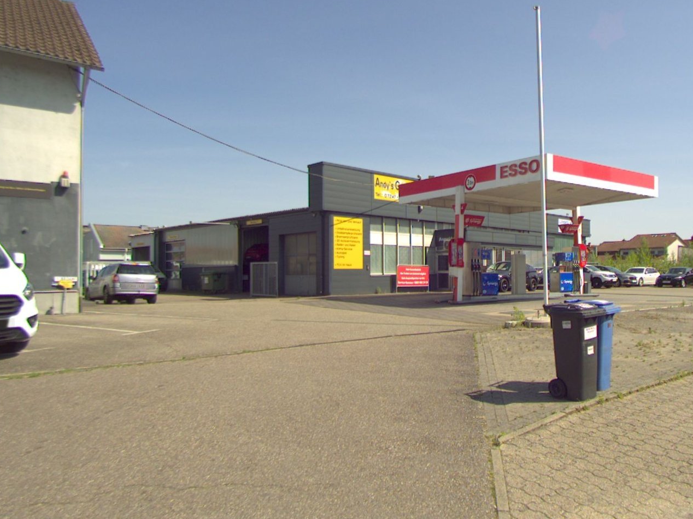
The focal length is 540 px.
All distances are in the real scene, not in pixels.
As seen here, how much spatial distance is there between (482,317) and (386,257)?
49.4 ft

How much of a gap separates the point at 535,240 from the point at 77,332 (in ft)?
94.3

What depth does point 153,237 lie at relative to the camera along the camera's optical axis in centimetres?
4115

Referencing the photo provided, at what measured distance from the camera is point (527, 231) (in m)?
37.5

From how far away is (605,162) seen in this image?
60.3 feet

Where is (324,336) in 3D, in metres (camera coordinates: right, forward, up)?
(-0.39, 10.40, -1.40)

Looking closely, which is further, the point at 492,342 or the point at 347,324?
the point at 347,324

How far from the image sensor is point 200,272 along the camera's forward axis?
32739 mm

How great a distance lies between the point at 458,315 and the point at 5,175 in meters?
12.2

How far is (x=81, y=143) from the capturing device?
15.8 metres

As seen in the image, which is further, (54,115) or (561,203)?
(561,203)

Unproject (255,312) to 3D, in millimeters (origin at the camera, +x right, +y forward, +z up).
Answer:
(-2544, 15837, -1463)

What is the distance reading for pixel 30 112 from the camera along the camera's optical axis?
1503 centimetres

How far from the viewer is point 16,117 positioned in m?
14.9

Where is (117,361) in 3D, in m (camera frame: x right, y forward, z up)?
(-3.23, 8.14, -1.39)

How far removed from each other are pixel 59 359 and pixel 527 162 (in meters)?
14.3

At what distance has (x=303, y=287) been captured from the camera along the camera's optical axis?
2795 cm

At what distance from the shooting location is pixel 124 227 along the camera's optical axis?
272ft

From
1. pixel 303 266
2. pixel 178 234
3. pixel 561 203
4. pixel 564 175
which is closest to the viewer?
pixel 564 175

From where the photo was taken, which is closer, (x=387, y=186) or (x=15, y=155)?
(x=15, y=155)

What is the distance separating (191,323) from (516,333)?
729 cm

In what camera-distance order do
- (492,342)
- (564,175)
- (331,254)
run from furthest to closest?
1. (331,254)
2. (564,175)
3. (492,342)

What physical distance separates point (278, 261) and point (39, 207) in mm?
14766
